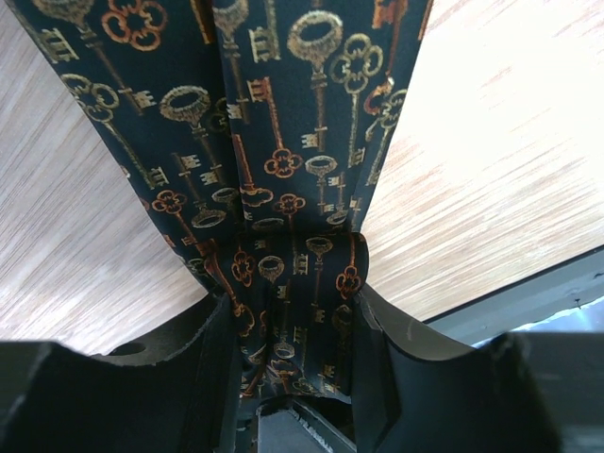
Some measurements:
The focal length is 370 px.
I need to know: is the spot at pixel (x=447, y=93) over 6.3 cm from the camera?
Answer: yes
Work out how far the spot at pixel (x=447, y=93) is from the spot at pixel (x=185, y=199).
Answer: 7.8 cm
Say which is more distant from the camera: the spot at pixel (x=185, y=199) or the spot at pixel (x=282, y=94).
Answer: the spot at pixel (x=185, y=199)
